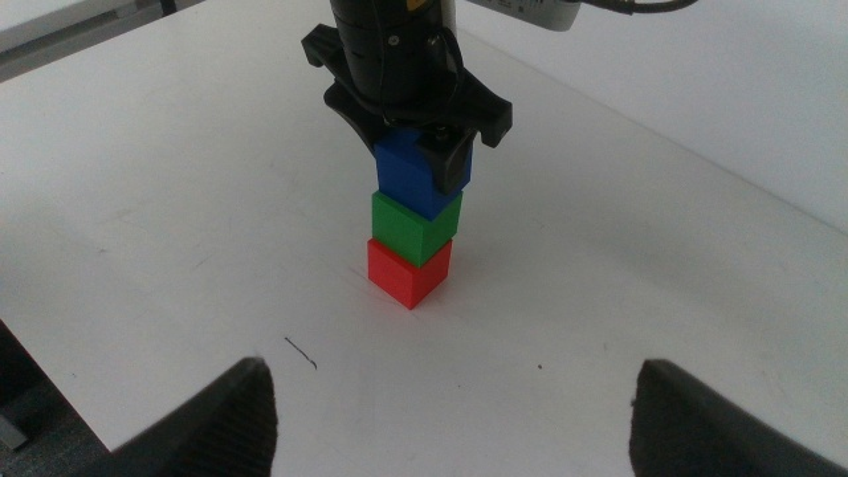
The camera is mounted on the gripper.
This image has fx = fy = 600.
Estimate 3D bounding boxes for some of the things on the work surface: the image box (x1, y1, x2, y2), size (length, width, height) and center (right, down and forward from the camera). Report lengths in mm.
red cube: [368, 238, 452, 309], [67, 33, 51], [-12, 32, 487] mm

